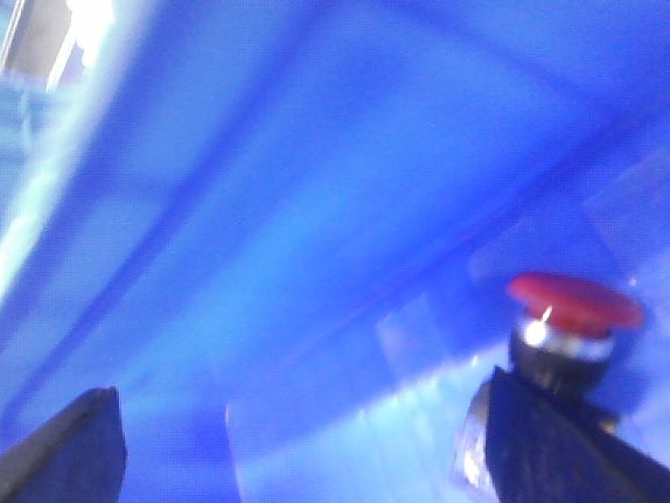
In the wrist camera's image, what's the vertical gap between the blue bin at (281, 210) and the gripper's pointing direction?

0.9 inches up

What is the projected distance from the fingertips to the blue bin along the approach direction?

About 3.2 inches

Report the distance the red button lies ahead of the fingertips along the gripper's heading.

About 2.3 inches

How far to the left or right of where the gripper is pointing is the blue bin?

0.3 inches to the left

Before grasping the red button, does the gripper need to go left?

Nope

